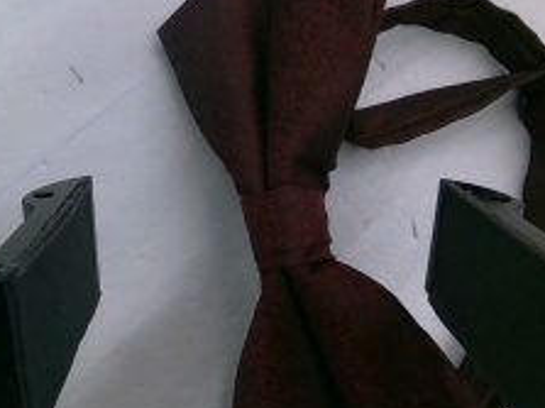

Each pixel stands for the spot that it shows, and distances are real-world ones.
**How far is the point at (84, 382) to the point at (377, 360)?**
7.0cm

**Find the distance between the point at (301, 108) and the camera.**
11.2cm

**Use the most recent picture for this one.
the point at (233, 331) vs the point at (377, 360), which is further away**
The point at (233, 331)

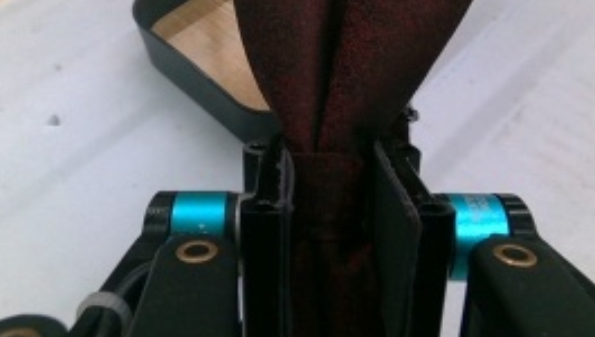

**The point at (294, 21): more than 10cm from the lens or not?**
No

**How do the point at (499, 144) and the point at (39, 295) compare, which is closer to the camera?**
The point at (39, 295)

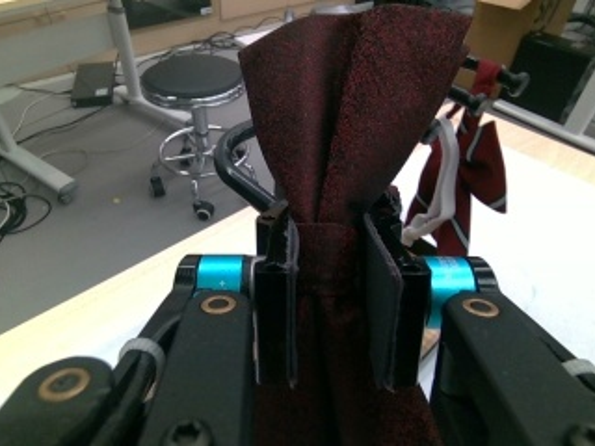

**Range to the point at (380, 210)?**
9.1cm

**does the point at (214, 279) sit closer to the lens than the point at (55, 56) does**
Yes

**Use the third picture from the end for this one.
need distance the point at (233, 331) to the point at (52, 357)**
5.9cm

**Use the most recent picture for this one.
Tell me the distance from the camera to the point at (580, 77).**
172.6cm

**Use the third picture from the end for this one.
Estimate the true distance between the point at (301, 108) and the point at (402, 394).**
5.7cm

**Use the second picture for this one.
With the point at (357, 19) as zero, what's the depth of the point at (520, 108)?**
16.1cm

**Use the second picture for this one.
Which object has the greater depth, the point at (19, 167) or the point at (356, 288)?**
The point at (19, 167)

